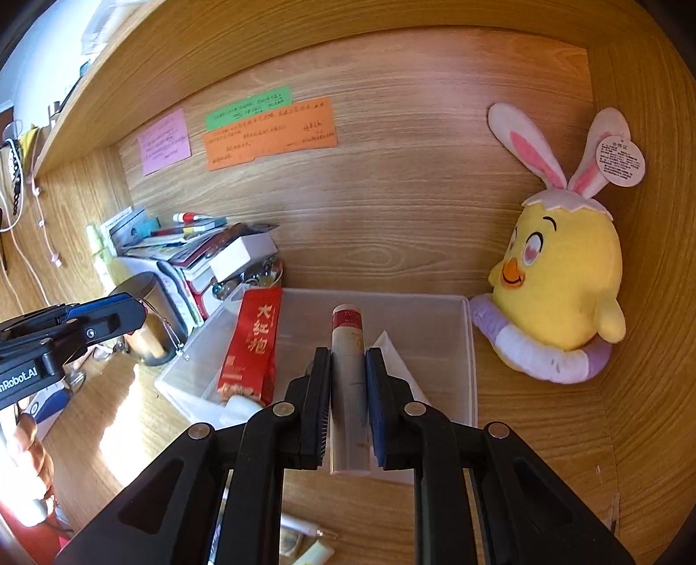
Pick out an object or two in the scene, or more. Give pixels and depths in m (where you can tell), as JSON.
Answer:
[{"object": "clear plastic bin", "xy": [467, 350]}, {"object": "red tea packet", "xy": [253, 346], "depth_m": 0.269}, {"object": "red cap", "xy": [347, 317], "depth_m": 0.133}]

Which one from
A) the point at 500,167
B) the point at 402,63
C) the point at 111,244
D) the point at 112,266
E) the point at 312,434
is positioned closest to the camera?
the point at 312,434

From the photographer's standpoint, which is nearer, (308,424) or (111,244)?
(308,424)

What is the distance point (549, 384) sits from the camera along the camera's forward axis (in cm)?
21.5

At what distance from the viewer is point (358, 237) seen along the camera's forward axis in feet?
1.18

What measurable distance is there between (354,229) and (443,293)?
150 millimetres

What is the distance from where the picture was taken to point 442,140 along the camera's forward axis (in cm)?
26.2

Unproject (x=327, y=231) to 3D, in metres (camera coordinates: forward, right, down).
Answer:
(0.367, -0.028, -0.069)

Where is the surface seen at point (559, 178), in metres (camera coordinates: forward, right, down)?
(0.194, 0.207, -0.104)

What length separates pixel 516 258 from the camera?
214 millimetres

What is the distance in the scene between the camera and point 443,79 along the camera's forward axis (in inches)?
8.70

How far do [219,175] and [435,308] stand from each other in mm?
353

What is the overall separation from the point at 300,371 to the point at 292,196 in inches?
8.88

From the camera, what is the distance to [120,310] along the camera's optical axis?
114mm

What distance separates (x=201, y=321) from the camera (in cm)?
37.4

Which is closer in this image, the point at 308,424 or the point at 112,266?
the point at 308,424

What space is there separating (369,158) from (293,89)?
131 mm

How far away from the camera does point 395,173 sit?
0.982 feet
